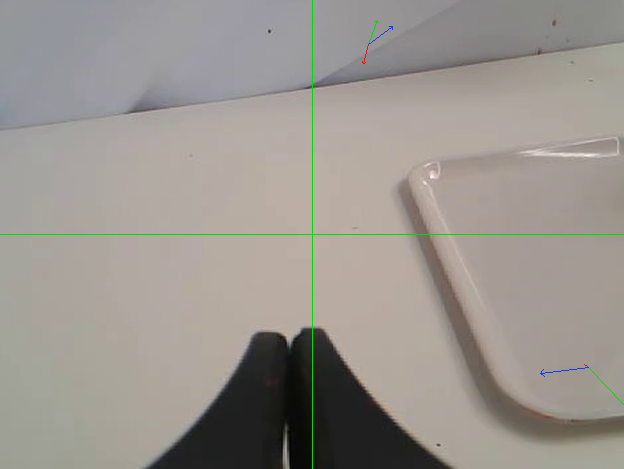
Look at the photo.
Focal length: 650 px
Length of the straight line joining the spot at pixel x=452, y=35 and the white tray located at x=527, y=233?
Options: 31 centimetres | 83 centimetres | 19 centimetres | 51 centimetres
31 centimetres
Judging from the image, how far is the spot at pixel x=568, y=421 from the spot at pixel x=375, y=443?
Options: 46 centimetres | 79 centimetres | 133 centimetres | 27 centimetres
27 centimetres
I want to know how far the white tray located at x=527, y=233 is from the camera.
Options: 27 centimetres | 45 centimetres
45 centimetres
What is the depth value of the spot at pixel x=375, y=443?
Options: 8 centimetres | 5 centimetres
8 centimetres
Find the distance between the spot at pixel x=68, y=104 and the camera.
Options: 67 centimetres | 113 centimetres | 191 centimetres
67 centimetres
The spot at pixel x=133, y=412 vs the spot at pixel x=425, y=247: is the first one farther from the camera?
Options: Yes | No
No
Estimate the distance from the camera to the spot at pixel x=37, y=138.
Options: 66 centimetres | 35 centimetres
66 centimetres
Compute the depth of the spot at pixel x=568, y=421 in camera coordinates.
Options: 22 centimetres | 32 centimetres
32 centimetres
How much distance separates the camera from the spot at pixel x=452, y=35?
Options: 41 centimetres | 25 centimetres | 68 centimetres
68 centimetres
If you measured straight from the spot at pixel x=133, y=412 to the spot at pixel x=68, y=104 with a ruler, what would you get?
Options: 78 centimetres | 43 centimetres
43 centimetres
